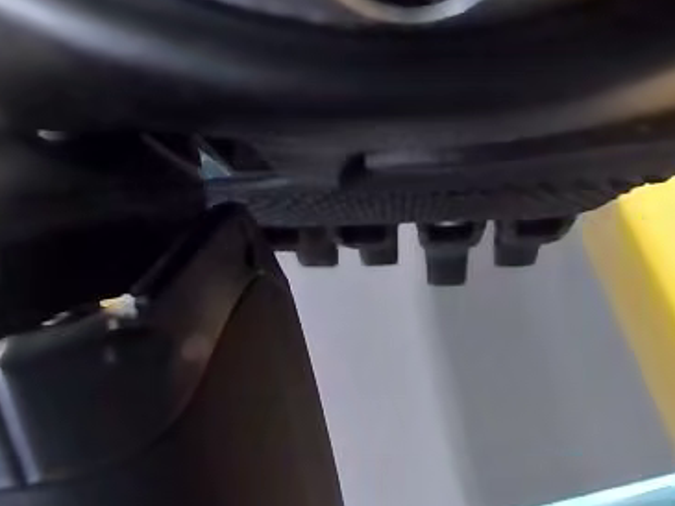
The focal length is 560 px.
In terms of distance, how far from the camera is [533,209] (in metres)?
0.084

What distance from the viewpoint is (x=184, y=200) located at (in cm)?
6.9

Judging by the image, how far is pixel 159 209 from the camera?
0.067 meters

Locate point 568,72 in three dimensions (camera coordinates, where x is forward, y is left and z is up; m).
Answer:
(0.058, -0.023, 0.018)

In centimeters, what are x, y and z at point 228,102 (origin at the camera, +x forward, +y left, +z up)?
(6.0, 1.1, 1.5)

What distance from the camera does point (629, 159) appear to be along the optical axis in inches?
2.79

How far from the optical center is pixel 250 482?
62 millimetres

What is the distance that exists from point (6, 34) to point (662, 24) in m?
0.063

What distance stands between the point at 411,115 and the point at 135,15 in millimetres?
28

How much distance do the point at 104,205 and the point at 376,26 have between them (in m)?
0.036

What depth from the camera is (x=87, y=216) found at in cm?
6.5

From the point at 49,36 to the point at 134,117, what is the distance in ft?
0.033

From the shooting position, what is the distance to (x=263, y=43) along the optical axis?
57 millimetres

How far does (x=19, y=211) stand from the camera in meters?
0.066

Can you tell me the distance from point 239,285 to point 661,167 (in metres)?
0.055

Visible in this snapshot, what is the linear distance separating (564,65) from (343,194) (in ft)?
0.106

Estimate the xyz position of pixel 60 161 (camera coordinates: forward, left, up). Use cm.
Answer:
(6.7, 3.2, 1.0)

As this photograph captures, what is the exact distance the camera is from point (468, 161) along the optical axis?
0.071m
